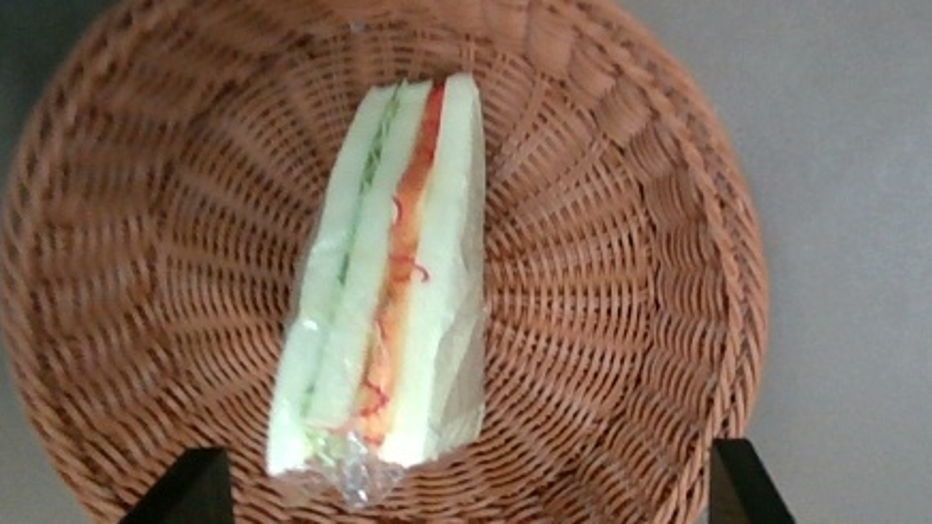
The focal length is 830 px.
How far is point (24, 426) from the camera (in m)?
0.39
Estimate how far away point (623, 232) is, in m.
0.35
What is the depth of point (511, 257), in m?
0.35
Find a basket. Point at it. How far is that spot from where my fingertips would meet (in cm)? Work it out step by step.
Where the fingertips would meet: at (521, 450), depth ≈ 16.3 cm
Basket: at (599, 88), depth ≈ 32.5 cm
Forward = object depth − fingertip depth = 32.5 − 16.3 = 16.2 cm
Right of the fingertips ≈ 1.9 cm
Down from the fingertips ≈ -9.0 cm
Total distance = √(forward² + right² + down²) = √(16.2² + 1.9² + (-9.0)²) = 18.6 cm
